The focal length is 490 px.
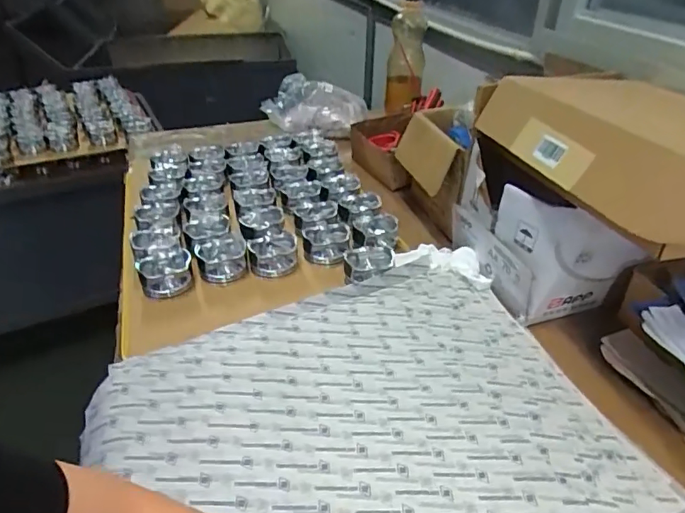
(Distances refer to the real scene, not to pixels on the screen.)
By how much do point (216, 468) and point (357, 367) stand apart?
21.6 centimetres

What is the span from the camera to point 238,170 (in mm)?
1105

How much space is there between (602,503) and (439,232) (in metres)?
0.596

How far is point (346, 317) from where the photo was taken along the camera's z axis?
73.5cm

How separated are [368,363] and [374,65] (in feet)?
5.512

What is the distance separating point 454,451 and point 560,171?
35.4 cm

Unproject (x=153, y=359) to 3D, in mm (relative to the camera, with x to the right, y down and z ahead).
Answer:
(-256, 141, 669)

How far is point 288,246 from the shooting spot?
84.7 centimetres

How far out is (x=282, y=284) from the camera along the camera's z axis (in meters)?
0.822

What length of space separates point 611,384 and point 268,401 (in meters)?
0.462

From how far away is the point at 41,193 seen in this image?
59.98 inches

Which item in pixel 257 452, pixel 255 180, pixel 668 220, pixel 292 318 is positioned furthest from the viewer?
pixel 255 180

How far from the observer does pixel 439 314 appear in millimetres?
753

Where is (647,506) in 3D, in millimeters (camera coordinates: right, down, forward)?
(314, 258, 513)

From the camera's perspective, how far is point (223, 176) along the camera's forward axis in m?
1.080

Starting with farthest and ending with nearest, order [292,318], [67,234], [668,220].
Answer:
[67,234] > [292,318] > [668,220]

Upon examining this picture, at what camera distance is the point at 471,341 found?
70.3 cm

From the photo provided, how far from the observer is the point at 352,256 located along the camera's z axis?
83.0 centimetres

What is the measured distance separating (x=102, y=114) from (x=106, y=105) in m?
0.080

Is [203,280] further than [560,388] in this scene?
Yes

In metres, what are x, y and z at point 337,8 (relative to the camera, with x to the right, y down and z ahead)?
(-0.025, -1.159, 2.309)

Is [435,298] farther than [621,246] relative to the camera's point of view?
Yes

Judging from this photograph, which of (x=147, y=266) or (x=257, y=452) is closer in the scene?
(x=257, y=452)
